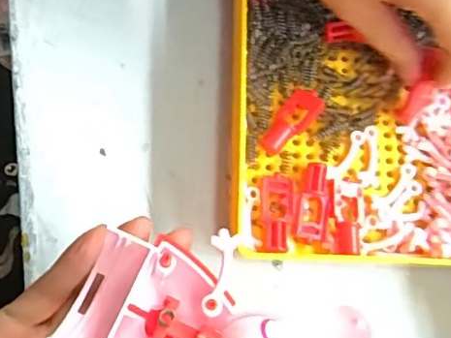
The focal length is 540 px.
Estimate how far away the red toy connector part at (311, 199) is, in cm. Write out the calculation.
Edge pixels: (320, 164), (309, 244)
Real span ≈ 4.0 cm
Apparent span = sqrt((320 - 309)^2 + (244 - 164)^2) = 81 px
Depth = focal length * real span / apparent span = 540 * 4.0 / 81 = 26.7 cm
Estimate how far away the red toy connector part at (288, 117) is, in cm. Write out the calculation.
Edge pixels: (261, 148), (317, 93)
Real span ≈ 4.0 cm
Apparent span = sqrt((317 - 261)^2 + (148 - 93)^2) = 78 px
Depth = focal length * real span / apparent span = 540 * 4.0 / 78 = 27.7 cm
